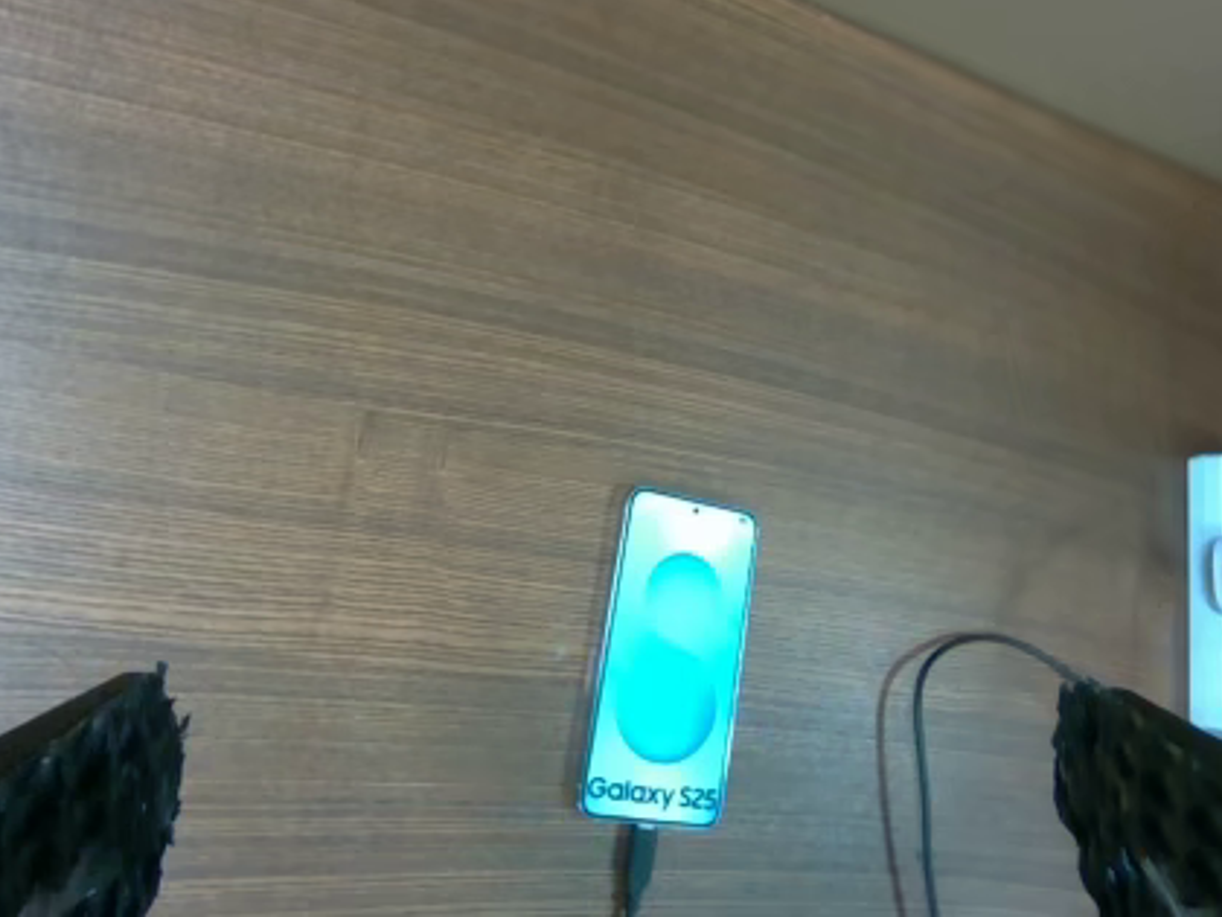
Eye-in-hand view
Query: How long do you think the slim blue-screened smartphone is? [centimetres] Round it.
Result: 14 centimeters
